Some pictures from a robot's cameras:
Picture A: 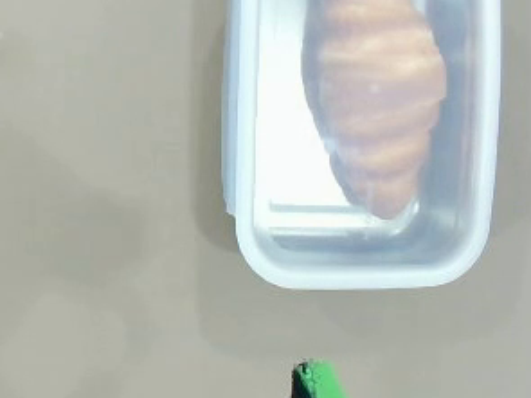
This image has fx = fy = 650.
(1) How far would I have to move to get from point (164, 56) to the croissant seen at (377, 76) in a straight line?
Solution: My estimate is 11.9 cm.
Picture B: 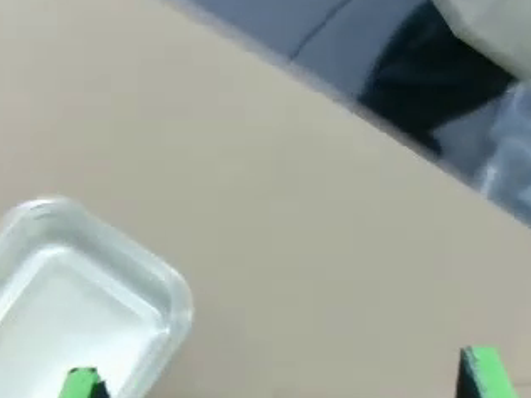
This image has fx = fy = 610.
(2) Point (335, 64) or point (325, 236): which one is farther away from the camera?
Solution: The farther one is point (335, 64).
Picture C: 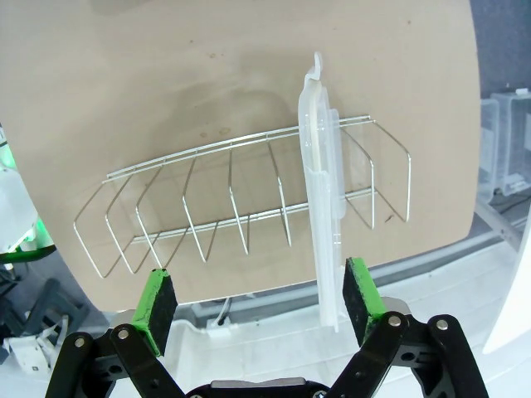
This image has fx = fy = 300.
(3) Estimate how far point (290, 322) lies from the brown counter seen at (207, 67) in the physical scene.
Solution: About 157.3 cm, straight-line.
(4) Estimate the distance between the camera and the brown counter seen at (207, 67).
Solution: Around 27.5 cm.
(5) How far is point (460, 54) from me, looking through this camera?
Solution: Estimated at 26.6 cm.
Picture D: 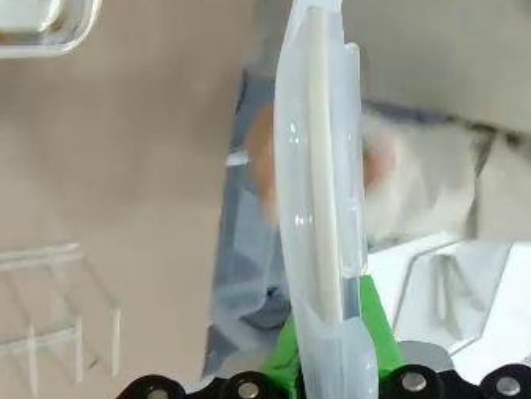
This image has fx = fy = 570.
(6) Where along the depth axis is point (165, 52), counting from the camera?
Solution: 47.5 cm from the camera.
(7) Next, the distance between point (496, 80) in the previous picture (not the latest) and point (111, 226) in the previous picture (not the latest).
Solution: My estimate is 163.7 cm.
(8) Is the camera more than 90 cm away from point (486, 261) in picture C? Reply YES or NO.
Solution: YES
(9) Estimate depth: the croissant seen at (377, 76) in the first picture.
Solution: About 36.3 cm from the camera.
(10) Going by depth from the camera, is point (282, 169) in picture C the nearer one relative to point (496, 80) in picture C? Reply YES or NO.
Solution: YES
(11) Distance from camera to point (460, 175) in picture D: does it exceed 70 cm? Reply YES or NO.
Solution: NO
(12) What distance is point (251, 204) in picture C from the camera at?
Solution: About 34.4 cm from the camera.
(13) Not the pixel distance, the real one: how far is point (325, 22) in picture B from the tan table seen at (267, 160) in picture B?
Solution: They're about 137.4 cm apart.
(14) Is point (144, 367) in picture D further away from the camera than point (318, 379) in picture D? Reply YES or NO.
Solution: YES
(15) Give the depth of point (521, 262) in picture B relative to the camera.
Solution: Estimated at 50.0 cm.
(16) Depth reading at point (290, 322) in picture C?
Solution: 161.6 cm or so.
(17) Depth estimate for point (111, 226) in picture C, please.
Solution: Close to 35.2 cm.
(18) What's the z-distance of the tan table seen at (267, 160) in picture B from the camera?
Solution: It's roughly 48.4 cm from the lens.
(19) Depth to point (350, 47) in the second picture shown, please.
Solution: 173.9 cm or so.
